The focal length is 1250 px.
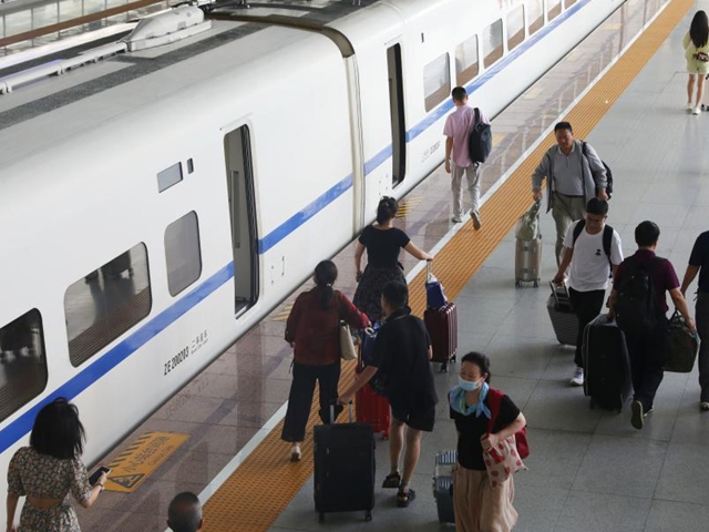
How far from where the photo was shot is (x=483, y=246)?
13204 millimetres

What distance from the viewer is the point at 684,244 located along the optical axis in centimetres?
1284

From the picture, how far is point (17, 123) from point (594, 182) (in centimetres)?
528

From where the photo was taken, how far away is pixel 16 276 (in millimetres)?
6732

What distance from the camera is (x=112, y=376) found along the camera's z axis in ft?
25.7

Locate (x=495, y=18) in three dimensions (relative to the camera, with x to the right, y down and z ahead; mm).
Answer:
(1821, -3191, 16084)

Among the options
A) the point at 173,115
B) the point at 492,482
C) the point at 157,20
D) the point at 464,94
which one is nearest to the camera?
the point at 492,482

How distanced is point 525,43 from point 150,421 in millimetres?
10199

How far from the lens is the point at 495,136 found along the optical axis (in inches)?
714

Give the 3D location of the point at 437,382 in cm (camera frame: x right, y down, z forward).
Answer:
(65, 92, 979)

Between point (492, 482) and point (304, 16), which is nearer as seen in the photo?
point (492, 482)

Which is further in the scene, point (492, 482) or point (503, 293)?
point (503, 293)

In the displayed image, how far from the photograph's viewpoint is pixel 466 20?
588 inches

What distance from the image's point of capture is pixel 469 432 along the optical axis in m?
6.84

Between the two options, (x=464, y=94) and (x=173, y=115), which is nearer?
(x=173, y=115)

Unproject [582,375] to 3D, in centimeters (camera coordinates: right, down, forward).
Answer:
(178, 85, 976)

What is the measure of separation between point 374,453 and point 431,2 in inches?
269

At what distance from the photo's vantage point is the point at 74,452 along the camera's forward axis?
6.05 meters

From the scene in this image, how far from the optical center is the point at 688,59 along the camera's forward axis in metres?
18.4

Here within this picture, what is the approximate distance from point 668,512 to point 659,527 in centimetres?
20

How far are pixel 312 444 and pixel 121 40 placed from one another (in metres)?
3.58

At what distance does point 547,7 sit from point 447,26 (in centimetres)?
553

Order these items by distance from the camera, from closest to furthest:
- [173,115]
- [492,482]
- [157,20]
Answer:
[492,482], [173,115], [157,20]
